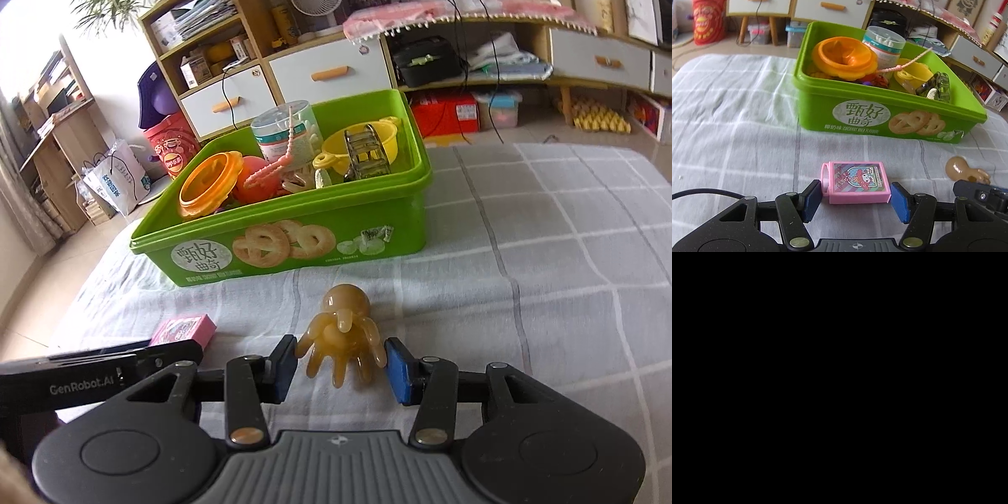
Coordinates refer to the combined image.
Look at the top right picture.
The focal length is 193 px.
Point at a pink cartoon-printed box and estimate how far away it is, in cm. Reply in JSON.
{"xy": [856, 183], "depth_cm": 15.1}
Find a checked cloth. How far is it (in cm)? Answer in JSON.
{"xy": [729, 122], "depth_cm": 17.5}
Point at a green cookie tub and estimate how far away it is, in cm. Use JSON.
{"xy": [884, 120], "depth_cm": 20.2}
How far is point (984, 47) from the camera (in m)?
0.948
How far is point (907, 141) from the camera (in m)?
0.225
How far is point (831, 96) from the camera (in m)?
0.162
